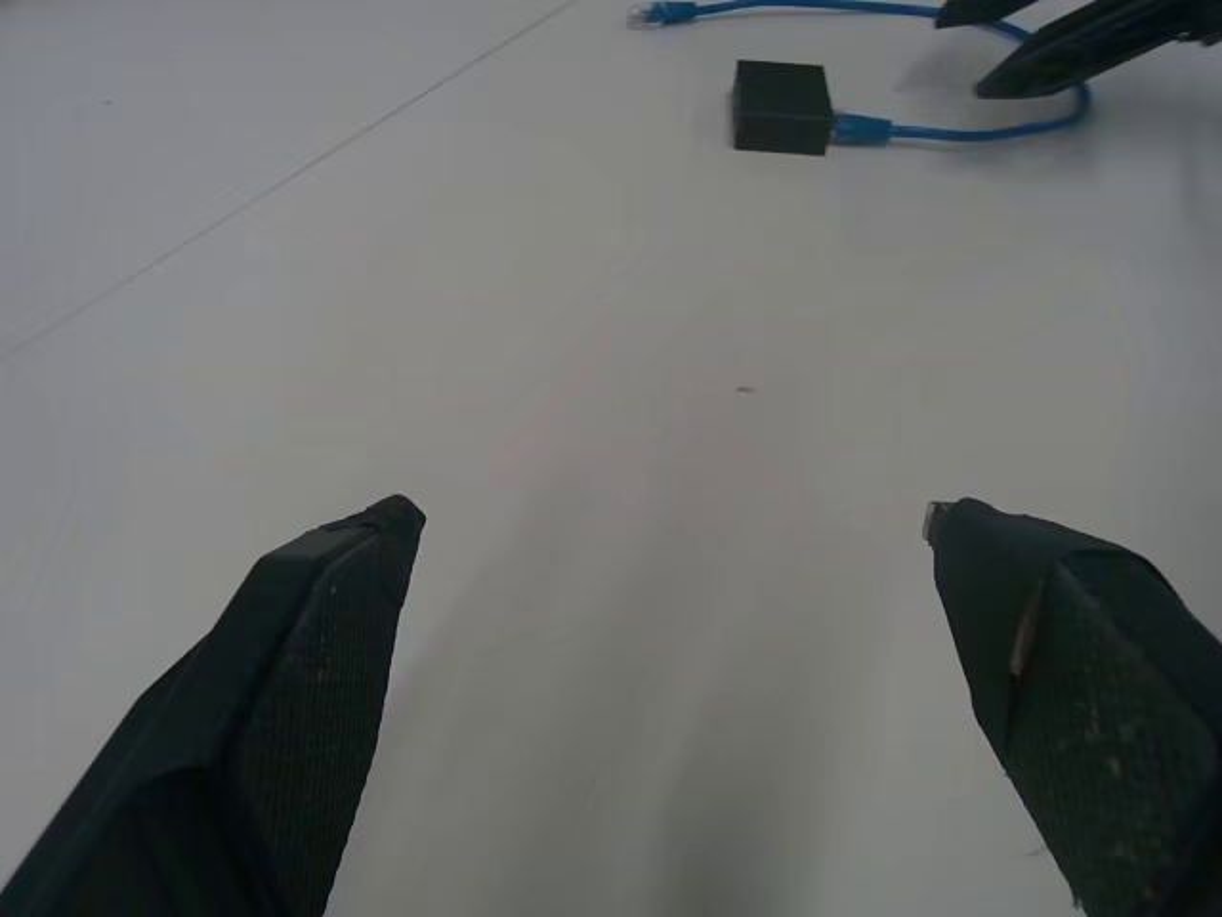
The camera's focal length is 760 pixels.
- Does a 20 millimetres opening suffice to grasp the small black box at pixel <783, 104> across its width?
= no
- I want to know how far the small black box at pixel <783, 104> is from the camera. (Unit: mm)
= 327
